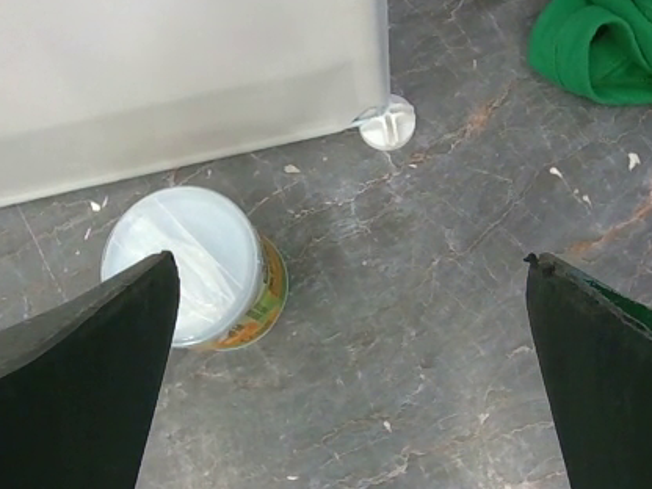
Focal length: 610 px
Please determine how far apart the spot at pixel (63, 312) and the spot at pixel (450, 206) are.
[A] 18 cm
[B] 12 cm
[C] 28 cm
C
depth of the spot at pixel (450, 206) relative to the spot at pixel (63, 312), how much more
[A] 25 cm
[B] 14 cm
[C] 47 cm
A
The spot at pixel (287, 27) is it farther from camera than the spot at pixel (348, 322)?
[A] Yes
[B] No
B
